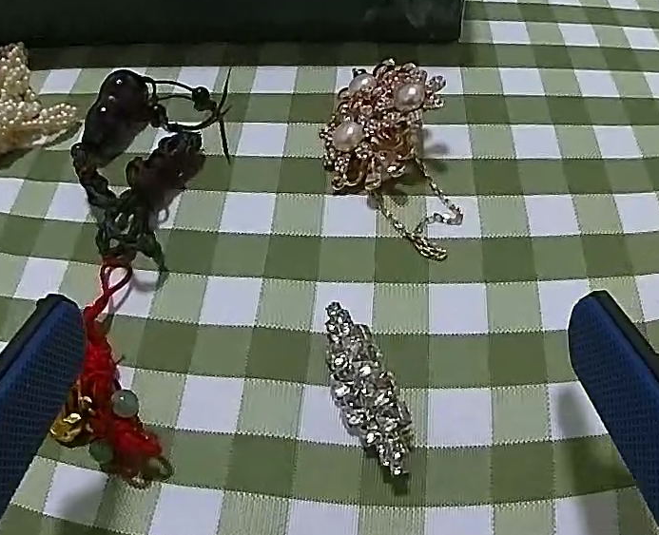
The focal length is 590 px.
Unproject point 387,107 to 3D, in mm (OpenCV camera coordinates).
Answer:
(17, -46, 166)

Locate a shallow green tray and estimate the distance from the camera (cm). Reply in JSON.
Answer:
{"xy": [137, 10], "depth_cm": 19.6}

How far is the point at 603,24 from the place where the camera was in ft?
0.676

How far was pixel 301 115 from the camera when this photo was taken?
0.612 feet

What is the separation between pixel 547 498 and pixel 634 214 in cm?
8.7

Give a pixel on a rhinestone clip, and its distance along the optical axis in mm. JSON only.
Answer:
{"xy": [369, 395], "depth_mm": 133}

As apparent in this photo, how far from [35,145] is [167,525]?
0.137 meters

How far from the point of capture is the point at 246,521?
0.394 ft

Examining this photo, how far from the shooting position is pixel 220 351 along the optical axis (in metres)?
0.144

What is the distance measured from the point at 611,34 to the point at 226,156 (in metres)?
0.158

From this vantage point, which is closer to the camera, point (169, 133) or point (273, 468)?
point (273, 468)

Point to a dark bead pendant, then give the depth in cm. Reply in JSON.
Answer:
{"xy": [116, 112], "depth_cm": 17.7}

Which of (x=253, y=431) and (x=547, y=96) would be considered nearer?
(x=253, y=431)

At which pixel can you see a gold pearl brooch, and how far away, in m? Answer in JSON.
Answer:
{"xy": [387, 132], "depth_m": 0.166}

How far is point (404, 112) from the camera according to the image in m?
0.163

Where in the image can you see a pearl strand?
(1, 111)

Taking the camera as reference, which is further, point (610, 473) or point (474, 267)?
point (474, 267)

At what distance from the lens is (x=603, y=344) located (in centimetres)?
9.9

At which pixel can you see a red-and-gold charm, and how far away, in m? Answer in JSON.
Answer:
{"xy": [109, 395], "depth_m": 0.127}

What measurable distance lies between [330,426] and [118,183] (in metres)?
0.100

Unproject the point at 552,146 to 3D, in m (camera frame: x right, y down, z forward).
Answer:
(0.071, -0.036, 0.173)

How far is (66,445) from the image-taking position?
130mm

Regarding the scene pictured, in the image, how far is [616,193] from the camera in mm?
162
